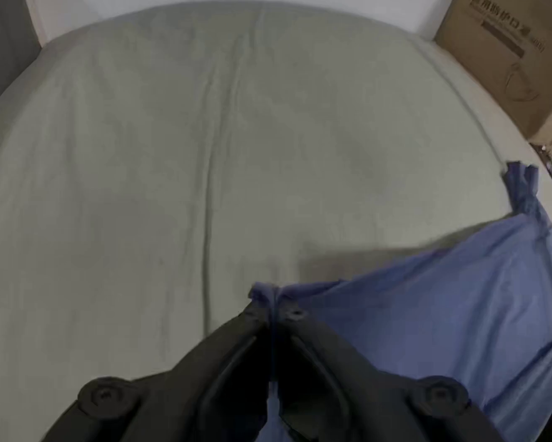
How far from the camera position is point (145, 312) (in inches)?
5.84

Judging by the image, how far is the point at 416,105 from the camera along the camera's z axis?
324 millimetres

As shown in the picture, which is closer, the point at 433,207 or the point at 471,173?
the point at 433,207

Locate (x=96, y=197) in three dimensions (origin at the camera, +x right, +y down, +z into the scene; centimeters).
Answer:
(-16.7, -1.9, 18.0)

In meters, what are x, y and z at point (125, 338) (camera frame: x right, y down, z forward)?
(-0.108, 0.087, 0.137)

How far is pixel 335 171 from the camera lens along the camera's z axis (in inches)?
8.95

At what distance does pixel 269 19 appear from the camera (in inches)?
16.45

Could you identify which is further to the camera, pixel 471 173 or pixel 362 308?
pixel 471 173

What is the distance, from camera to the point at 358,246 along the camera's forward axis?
0.641ft

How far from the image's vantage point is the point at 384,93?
318mm

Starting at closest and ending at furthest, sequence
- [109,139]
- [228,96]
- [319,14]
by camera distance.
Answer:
[109,139]
[228,96]
[319,14]

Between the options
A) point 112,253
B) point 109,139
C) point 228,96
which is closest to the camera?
point 112,253

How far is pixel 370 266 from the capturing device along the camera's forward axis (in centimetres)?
18.7

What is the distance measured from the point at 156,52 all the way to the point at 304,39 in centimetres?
28.5

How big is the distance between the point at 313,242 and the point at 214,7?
67.0cm

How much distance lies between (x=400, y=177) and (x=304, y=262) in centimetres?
15.2

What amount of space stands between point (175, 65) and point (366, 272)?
1.213ft

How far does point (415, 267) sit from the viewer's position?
198 mm

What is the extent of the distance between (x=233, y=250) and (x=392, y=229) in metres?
0.145

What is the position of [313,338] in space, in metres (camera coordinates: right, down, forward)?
(0.013, 0.042, 0.079)

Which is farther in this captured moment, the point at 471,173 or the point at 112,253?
the point at 471,173

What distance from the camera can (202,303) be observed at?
0.522 ft

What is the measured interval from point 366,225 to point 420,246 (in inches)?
2.42
